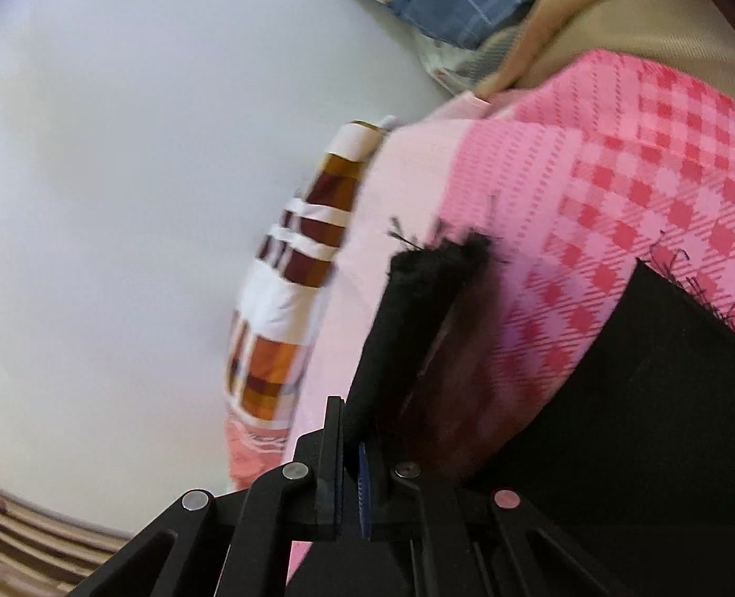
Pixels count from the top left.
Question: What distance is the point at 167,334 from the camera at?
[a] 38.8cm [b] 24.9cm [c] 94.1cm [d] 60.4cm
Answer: d

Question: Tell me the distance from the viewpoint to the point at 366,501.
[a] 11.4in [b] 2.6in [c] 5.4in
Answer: b

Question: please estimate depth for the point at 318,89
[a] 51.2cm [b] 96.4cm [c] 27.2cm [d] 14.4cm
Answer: a

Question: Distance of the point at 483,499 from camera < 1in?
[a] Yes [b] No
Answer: b

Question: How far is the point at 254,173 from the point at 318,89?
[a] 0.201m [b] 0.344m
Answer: a

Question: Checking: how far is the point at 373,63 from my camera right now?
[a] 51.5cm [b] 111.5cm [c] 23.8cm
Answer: a

